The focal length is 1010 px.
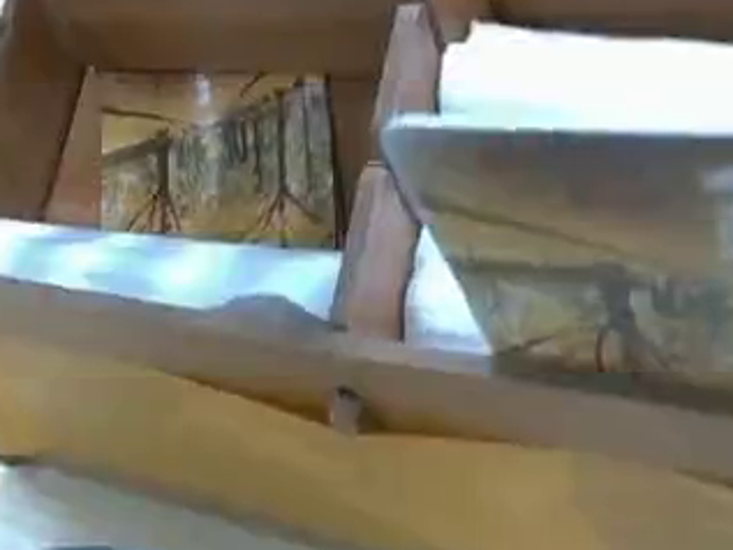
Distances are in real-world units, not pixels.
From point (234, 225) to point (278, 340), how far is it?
2.47 inches

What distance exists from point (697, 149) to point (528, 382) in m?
0.050

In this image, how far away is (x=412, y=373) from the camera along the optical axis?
0.435 ft

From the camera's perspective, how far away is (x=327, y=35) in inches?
7.55

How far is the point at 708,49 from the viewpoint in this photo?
0.501 ft

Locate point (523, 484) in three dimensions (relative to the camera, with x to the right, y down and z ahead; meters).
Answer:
(0.020, 0.027, 0.145)

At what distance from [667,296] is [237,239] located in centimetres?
10.8

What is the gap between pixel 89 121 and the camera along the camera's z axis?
219 millimetres

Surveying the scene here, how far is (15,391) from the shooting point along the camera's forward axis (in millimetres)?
190

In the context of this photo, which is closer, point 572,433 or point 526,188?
point 526,188

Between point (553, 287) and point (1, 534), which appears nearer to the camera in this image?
point (553, 287)

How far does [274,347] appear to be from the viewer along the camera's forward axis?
141 millimetres

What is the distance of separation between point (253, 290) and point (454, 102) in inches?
1.66

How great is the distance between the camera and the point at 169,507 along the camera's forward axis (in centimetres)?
20.6

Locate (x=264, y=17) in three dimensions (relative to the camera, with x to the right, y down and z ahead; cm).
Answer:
(-1.9, -5.0, 19.2)

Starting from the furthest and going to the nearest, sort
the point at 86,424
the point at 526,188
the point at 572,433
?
the point at 86,424 → the point at 572,433 → the point at 526,188

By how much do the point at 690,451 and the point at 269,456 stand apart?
2.66 inches

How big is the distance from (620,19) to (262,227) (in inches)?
2.86

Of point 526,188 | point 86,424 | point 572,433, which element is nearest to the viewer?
point 526,188

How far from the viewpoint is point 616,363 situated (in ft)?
0.396

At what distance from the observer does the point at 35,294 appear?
0.156m

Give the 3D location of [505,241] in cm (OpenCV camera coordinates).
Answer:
(1.2, -0.3, 10.2)
